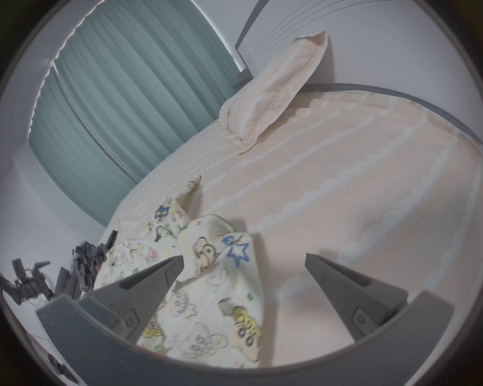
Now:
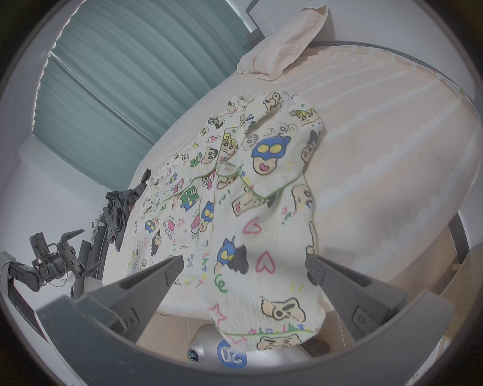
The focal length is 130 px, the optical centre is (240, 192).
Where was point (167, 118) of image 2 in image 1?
[153, 159]
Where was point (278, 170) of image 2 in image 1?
out of view
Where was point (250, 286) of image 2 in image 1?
out of view
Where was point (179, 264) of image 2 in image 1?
on the gripper
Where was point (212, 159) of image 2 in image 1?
hidden
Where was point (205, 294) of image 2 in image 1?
out of view
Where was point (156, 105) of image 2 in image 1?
[141, 144]
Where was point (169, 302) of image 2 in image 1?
out of view
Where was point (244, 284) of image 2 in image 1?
out of view
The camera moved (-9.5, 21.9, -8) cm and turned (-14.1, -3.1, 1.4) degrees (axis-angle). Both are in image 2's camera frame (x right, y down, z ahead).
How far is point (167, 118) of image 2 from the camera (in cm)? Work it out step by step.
Same point in image 1: (153, 159)
Lens distortion: too large to triangulate
Estimated depth: about 136.7 cm
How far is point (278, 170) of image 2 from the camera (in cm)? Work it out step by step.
Same point in image 1: out of view, so can't triangulate
Estimated depth: about 14.6 cm
